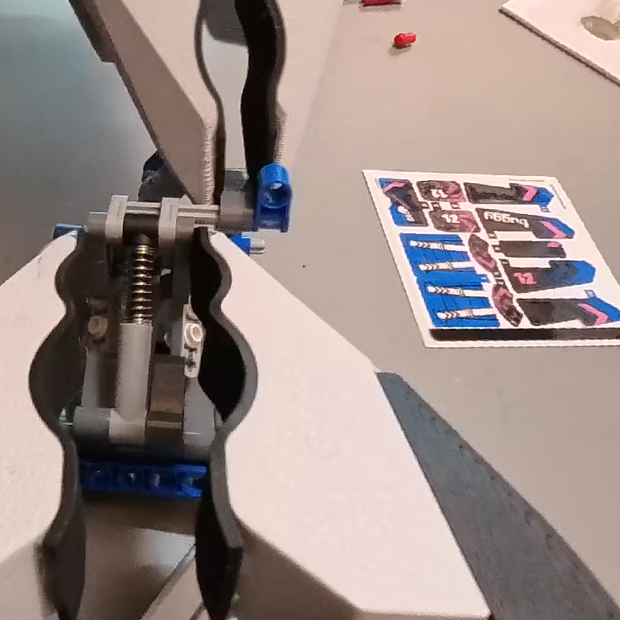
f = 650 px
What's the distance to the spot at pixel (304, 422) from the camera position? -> The spot at pixel (304, 422) sits about 88 millimeters away.
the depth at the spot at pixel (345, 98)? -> Maybe 290 millimeters.
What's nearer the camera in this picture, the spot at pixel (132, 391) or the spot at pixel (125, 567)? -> The spot at pixel (132, 391), by the look of it.
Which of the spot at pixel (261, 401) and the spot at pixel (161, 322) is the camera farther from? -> The spot at pixel (161, 322) is the more distant one.
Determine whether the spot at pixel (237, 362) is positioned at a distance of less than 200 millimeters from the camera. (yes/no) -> yes
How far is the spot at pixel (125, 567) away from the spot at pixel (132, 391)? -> approx 52 millimeters
